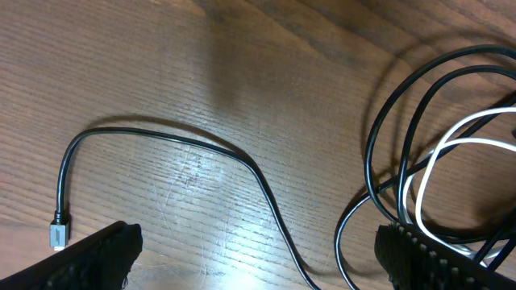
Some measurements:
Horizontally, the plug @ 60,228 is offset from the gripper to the left.
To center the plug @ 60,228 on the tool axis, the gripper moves 0.150m to the left and 0.069m down.
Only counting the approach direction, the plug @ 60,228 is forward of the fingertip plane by 0.076m.
